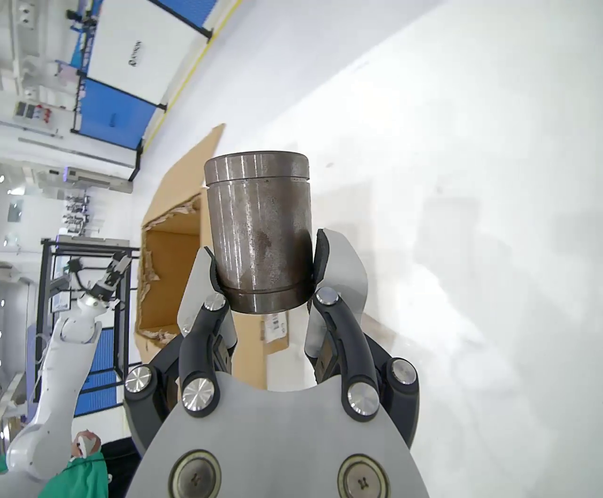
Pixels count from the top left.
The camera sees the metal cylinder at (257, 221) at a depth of 9.8 centimeters.
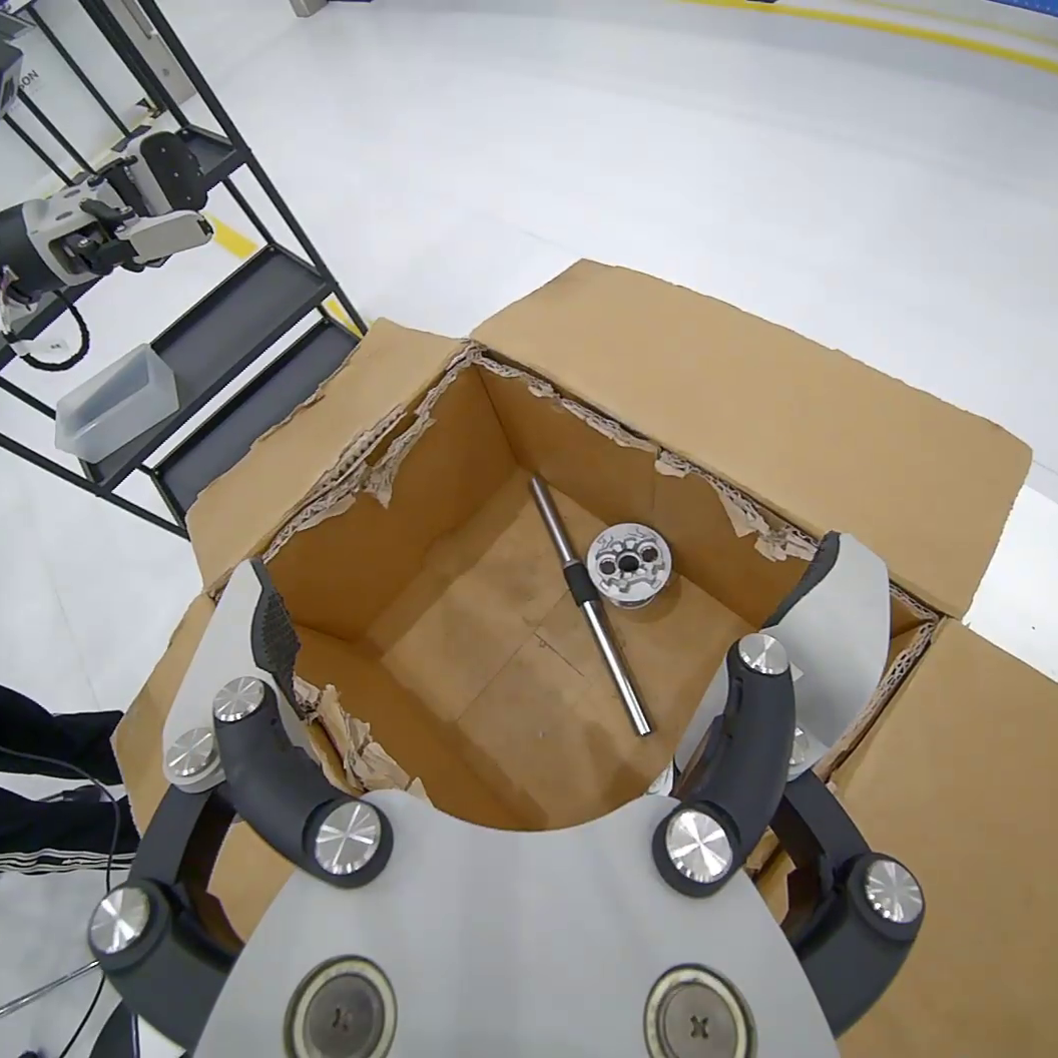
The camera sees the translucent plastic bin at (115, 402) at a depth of 111.3 centimeters.
